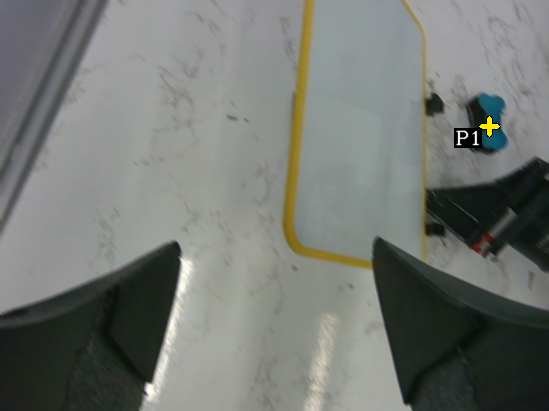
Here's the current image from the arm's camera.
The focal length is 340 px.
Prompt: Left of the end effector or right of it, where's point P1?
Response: right

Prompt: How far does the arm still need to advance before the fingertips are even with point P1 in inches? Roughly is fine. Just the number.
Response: 10

